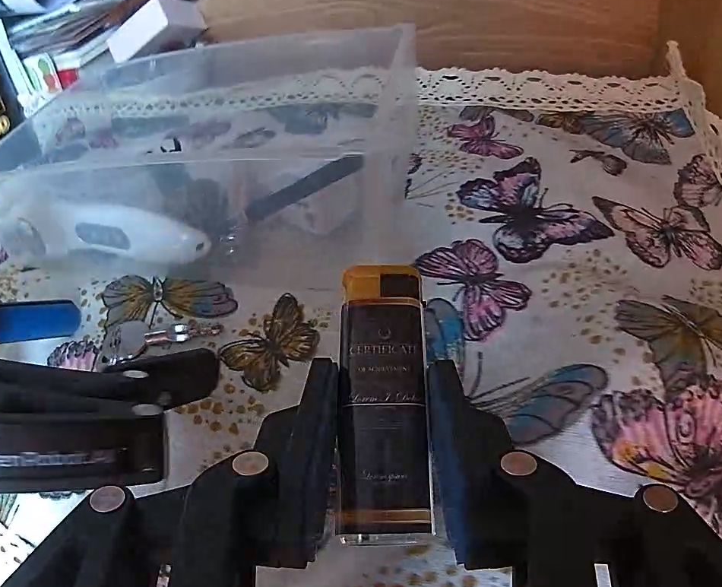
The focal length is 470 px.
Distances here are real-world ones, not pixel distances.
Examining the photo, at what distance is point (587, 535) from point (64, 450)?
0.112 m

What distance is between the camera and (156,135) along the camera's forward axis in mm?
350

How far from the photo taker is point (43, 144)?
26.9cm

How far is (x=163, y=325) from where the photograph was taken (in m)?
0.202

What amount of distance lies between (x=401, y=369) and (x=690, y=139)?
27.7 centimetres

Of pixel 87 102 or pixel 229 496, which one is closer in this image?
pixel 229 496

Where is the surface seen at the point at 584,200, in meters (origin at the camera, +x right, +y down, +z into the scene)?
(0.120, -0.049, 0.227)

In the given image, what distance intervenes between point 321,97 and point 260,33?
126 millimetres

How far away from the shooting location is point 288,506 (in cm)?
7.4

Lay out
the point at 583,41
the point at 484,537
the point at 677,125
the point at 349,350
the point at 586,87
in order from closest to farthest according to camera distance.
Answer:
the point at 484,537 → the point at 349,350 → the point at 677,125 → the point at 586,87 → the point at 583,41

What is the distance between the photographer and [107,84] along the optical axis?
326 mm

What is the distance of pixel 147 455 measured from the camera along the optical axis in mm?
107

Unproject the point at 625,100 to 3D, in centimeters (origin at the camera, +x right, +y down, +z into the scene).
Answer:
(19.6, -14.0, 28.6)

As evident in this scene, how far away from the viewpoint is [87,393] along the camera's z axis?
109 mm

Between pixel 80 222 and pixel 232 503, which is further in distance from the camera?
pixel 80 222

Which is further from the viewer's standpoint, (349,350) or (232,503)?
(349,350)

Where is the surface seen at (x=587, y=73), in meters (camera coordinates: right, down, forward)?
(0.205, -0.197, 0.356)

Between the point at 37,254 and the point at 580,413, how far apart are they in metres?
0.292

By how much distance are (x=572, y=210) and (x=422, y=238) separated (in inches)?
3.23

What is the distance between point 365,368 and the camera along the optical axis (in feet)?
0.384

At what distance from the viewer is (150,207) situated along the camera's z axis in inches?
7.74

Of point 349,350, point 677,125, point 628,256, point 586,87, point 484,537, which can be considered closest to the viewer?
point 484,537

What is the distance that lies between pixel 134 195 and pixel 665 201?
0.276 metres
